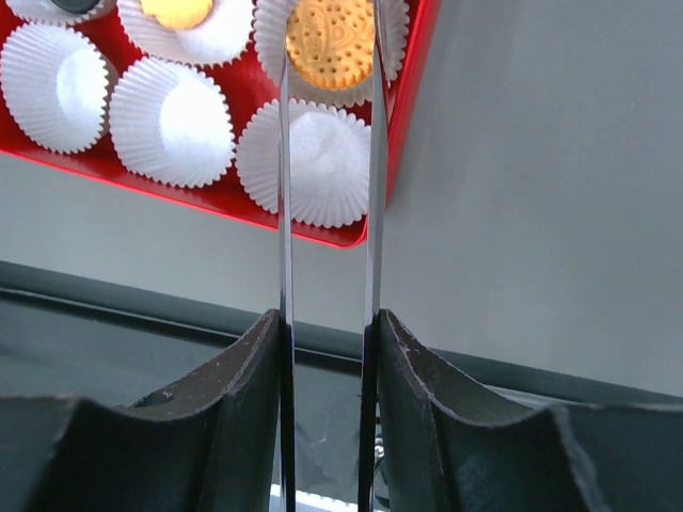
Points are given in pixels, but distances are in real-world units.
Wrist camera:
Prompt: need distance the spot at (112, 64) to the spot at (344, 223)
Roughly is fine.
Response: I get 0.17 m.

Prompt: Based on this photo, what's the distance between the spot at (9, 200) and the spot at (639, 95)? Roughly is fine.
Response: That's roughly 0.42 m.

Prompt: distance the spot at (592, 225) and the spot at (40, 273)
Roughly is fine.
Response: Around 0.40 m.

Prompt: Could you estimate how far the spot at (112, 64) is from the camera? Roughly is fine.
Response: I'd say 0.24 m.

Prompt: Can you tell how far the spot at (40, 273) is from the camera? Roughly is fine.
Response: 0.34 m from the camera.

